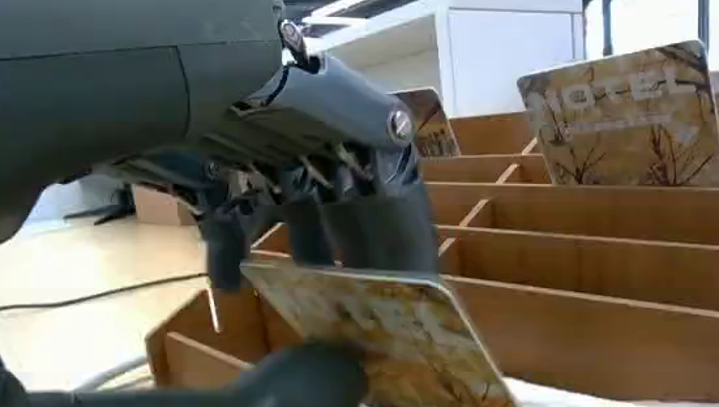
Estimate how far from the lens the surface at x=670, y=210 is. Answer in mm. A rough figure will do. Use a full sentence.
The distance between the camera and the surface at x=670, y=210 comes out to 170 millimeters.
How far back from the lens is the surface at x=585, y=201 (mm)? A rough figure will do. Use a full sentence.
Relative to the camera, the surface at x=585, y=201 sits at a depth of 190 millimeters.
Give me the depth of the surface at x=634, y=339. Answer in mm. A rough figure will do. Use a full sentence.
The range from the camera to the surface at x=634, y=339 is 139 millimeters.
Which one is closer to the lens, the surface at x=440, y=123 or the surface at x=500, y=253, in this image? Use a full sentence.
Of the surface at x=500, y=253 and the surface at x=440, y=123, the one nearer the lens is the surface at x=500, y=253.
Is the surface at x=491, y=144 in excess of 100 millimeters from the lens?
yes
distance from camera to the surface at x=715, y=171 (mm)? A rough figure will do. Use a full sentence.
The scene depth at the surface at x=715, y=171 is 163 millimeters.
What is the distance between the surface at x=585, y=201 and the surface at x=500, y=253, measured point to point (mm)? A rough figure will do. Use a full sentence.
The distance from the surface at x=585, y=201 to the surface at x=500, y=253 is 33 millimeters.
